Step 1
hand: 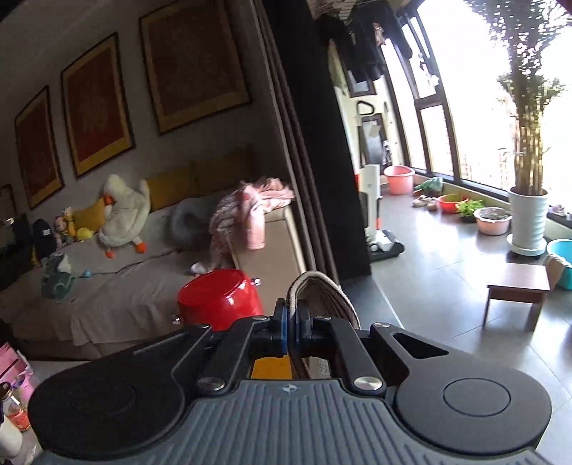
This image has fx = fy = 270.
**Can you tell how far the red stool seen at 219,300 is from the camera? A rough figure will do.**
Its depth is about 2 ft.

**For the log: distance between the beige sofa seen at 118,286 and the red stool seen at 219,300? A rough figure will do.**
Estimated: 3 ft.

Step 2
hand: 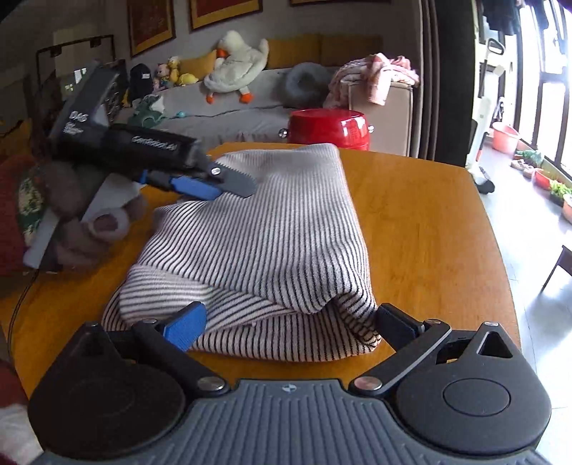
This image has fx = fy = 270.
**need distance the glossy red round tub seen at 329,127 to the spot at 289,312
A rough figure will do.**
About 2 ft, straight-line.

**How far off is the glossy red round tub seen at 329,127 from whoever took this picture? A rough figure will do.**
It's roughly 2 ft from the lens.

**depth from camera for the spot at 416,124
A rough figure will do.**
About 3 ft.

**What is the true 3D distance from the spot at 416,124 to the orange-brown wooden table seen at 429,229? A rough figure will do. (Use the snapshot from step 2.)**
It comes to 3 ft.

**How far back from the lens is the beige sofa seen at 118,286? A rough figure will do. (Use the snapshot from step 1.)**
4 ft, roughly.

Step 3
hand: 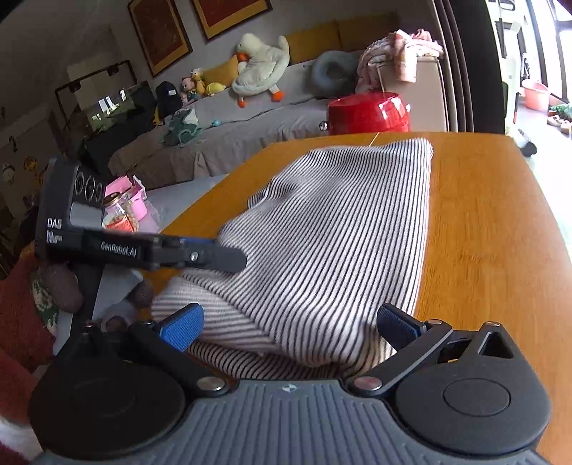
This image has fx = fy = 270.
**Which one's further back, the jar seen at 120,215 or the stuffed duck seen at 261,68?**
the stuffed duck

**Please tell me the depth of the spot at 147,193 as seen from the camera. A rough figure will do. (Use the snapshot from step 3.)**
It's 4 ft away.

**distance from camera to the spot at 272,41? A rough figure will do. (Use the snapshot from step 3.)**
The camera is 5 ft from the spot at 272,41.

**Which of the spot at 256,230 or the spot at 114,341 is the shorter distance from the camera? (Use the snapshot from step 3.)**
That's the spot at 114,341.

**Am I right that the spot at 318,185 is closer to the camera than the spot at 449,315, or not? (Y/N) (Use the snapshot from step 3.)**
N

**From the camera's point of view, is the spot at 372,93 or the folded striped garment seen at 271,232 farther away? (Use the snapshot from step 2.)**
The spot at 372,93 is the more distant one.

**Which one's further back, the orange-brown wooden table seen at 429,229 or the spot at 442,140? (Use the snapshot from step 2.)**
The spot at 442,140 sits farther back.

